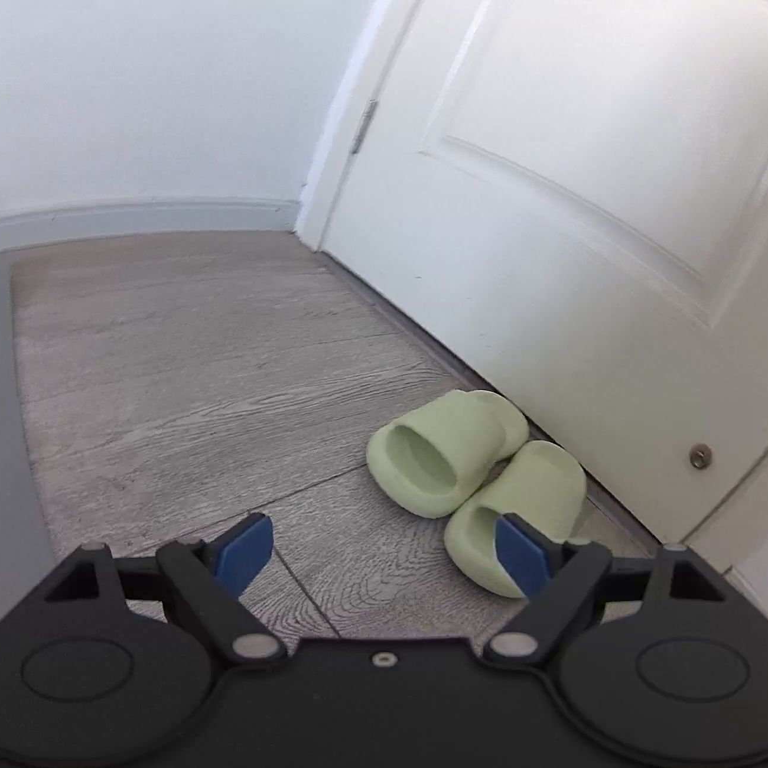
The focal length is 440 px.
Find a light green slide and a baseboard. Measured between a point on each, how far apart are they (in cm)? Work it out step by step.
Light green slide: at (430, 457), depth: about 42.3 cm
Baseboard: at (111, 217), depth: about 56.8 cm
Gap in the image plane: about 61.2 cm
Depth gap = 56.8 - 42.3 = 14.5 cm
Distance = sqrt(gap in the image plane^2 + depth gap^2) = sqrt(61.2^2 + 14.5^2) = 62.9 cm
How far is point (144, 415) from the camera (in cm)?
36.6
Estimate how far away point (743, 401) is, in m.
0.380
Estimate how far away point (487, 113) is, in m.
0.497
